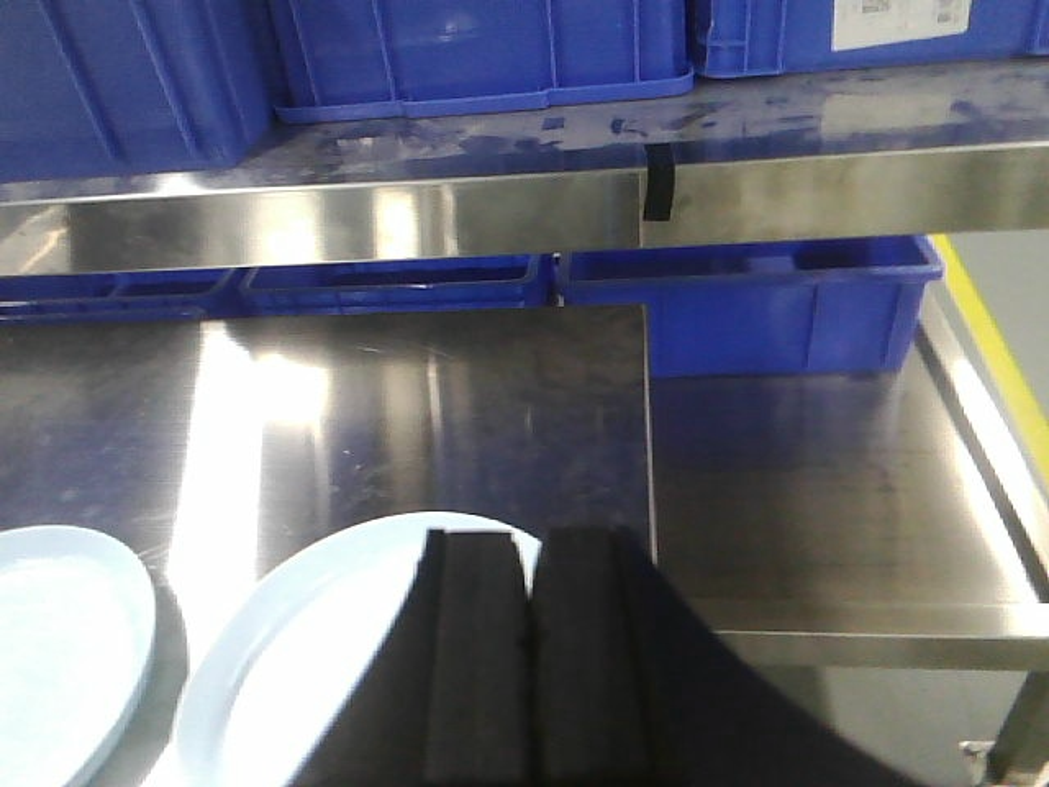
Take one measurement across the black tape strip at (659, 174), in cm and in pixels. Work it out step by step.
Actual size: about 5.1 cm
Opposite edges: (658, 220), (660, 143)
Apparent size = sqrt((660 - 658)^2 + (220 - 143)^2) = 77 px
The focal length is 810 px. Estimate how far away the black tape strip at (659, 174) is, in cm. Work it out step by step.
Distance = focal length * actual size / apparent size = 810 * 5.1 / 77 = 53.6 cm
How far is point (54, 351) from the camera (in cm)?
60.5
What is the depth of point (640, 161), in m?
0.515
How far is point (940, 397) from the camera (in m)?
1.039
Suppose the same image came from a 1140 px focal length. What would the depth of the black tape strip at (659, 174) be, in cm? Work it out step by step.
Distance = focal length * actual size / apparent size = 1140 * 5.1 / 77 = 75.5 cm
